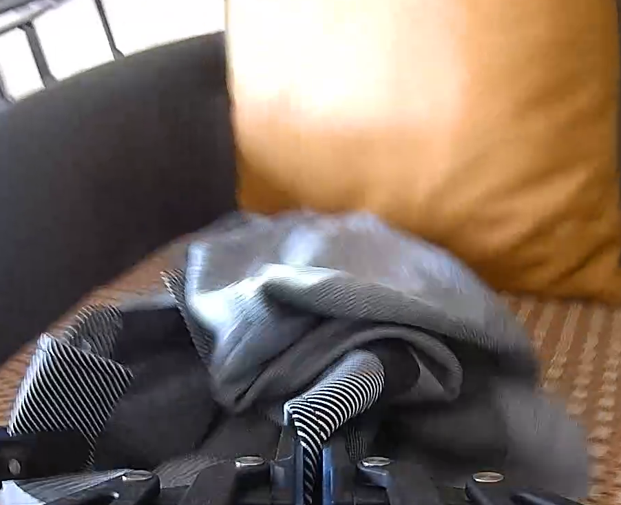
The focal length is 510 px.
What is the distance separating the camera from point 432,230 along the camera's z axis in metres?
0.41

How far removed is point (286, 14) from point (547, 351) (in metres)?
0.35

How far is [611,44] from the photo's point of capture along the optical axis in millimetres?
309

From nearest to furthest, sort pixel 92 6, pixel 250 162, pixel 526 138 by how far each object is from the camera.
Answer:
1. pixel 526 138
2. pixel 250 162
3. pixel 92 6

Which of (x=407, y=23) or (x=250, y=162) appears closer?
(x=407, y=23)

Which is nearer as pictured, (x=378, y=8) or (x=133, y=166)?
(x=378, y=8)

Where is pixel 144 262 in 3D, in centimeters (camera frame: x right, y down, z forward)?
(-18.9, 0.8, 57.2)

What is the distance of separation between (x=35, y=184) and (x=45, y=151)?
3.9 centimetres

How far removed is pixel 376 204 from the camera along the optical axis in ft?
1.42

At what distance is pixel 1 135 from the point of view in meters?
0.47

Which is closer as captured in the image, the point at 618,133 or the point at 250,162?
the point at 618,133

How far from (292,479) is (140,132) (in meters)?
0.56

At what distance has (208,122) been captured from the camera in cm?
65.6

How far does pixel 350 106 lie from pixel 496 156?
0.13m

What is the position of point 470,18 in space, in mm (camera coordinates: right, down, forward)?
(110, -169, 328)

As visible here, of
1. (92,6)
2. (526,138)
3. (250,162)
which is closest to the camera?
(526,138)

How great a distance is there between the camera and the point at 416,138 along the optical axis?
38.6 centimetres

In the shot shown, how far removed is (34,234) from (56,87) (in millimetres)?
179

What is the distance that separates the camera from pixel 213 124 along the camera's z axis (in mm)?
660

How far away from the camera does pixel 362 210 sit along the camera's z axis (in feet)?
1.47

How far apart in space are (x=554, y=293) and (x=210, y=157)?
457 millimetres

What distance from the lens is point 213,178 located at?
0.67 metres

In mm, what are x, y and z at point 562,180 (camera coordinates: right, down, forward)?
(180, -57, 339)
